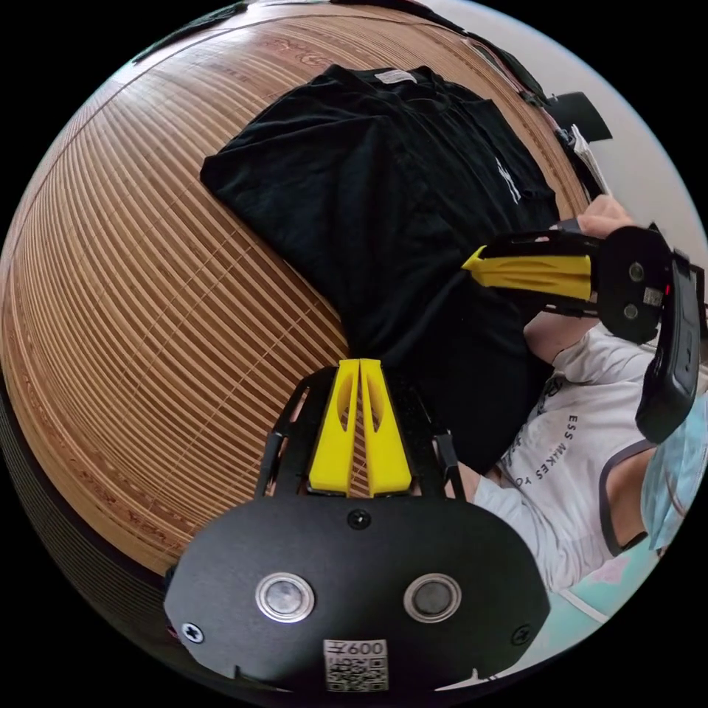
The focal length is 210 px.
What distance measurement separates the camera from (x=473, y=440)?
379 millimetres

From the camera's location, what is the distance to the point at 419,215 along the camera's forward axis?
22.3 centimetres

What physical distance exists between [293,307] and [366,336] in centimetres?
8.8

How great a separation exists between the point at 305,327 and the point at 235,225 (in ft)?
0.441

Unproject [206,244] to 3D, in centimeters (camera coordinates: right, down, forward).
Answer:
(-15.4, -11.7, 15.7)

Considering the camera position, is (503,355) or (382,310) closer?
(382,310)

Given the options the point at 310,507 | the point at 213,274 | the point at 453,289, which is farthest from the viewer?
the point at 453,289

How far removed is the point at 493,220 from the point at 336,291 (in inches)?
12.21

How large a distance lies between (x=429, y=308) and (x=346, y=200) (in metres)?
0.166

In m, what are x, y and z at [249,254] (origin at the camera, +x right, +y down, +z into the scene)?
(-0.110, -0.106, 0.177)

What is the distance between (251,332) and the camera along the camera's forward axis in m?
0.198

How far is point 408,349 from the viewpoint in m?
0.258

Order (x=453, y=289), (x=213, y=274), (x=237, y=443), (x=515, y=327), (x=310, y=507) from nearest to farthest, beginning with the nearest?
(x=310, y=507) < (x=213, y=274) < (x=237, y=443) < (x=453, y=289) < (x=515, y=327)

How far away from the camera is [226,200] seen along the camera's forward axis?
14.7 cm

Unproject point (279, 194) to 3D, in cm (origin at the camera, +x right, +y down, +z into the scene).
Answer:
(-8.0, -16.9, 16.3)

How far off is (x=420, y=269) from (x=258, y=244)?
192mm

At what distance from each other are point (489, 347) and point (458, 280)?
141 mm

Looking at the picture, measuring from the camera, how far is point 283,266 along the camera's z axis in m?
0.193

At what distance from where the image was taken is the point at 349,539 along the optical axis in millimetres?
41

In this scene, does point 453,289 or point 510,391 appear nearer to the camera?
point 453,289

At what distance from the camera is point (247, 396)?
21.0 cm

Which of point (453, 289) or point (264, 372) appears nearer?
point (264, 372)

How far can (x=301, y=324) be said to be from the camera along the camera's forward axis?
214 millimetres
